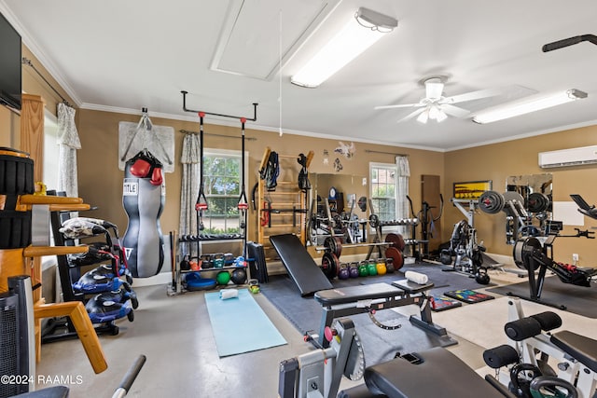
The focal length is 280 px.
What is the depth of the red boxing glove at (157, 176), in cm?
367.6
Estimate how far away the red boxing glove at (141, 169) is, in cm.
357.8
